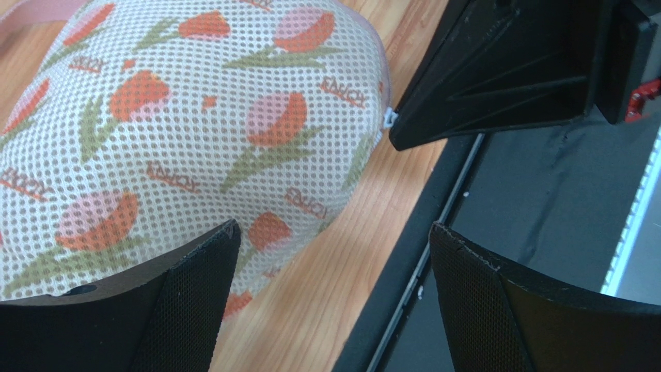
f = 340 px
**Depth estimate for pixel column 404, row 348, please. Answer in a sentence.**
Pixel column 404, row 348 is at a depth of 208 mm.

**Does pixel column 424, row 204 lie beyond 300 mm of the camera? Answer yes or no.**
no

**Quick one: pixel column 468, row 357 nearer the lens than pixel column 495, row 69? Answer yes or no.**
yes

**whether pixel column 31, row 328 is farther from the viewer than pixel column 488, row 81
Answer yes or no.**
no

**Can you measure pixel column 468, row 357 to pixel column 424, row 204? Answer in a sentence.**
Taking depth into account, pixel column 468, row 357 and pixel column 424, row 204 are 128 mm apart.

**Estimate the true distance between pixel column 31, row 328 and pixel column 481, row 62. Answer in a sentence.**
Measured point to point, pixel column 31, row 328 and pixel column 481, row 62 are 139 mm apart.

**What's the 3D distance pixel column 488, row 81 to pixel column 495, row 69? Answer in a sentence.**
Between pixel column 488, row 81 and pixel column 495, row 69, the distance is 7 mm.

